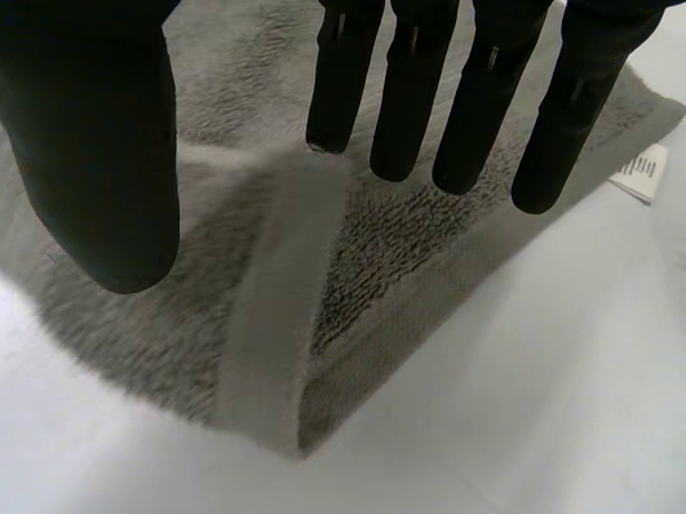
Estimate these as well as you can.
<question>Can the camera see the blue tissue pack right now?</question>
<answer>No.</answer>
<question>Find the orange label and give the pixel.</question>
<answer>This photo doesn't show any orange label.</answer>
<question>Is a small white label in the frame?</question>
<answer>Yes.</answer>
